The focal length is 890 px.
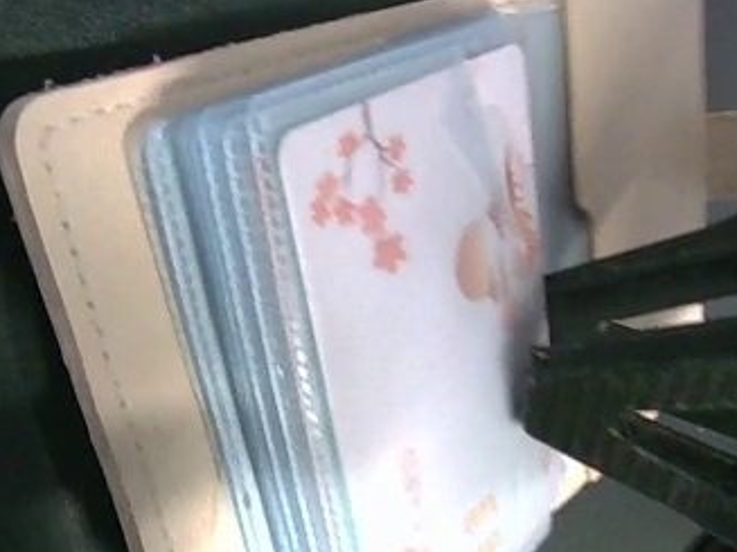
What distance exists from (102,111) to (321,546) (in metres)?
0.061

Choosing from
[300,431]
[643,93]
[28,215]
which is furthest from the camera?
[643,93]

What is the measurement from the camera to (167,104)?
10.0cm

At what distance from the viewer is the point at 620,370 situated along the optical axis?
0.134m

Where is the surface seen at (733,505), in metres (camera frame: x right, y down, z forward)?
(0.060, 0.038, 0.140)

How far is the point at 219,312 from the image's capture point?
10.5 cm

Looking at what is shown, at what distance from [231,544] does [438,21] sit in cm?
8.1

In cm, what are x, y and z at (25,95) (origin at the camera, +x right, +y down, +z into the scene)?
(-3.5, -1.8, 9.3)

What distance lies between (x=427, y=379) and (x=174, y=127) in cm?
5.1

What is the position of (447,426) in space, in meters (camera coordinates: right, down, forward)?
(0.012, 0.023, 0.132)

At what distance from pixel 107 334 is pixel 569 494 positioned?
4.55 inches

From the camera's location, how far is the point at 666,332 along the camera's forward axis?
135 millimetres

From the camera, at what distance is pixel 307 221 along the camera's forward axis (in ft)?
0.345

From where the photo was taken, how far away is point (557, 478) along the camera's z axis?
6.45 inches

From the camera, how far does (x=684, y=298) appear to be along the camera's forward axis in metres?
0.149

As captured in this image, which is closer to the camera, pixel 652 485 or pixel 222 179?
pixel 222 179

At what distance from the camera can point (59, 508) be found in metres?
0.101

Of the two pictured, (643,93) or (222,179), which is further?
(643,93)

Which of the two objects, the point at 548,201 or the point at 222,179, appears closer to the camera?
the point at 222,179

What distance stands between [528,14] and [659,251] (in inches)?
1.79

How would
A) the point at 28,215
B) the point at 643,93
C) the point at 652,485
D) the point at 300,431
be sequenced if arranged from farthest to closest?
the point at 643,93
the point at 652,485
the point at 300,431
the point at 28,215

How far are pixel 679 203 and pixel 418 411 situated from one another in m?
0.099

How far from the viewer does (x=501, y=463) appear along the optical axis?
0.145m
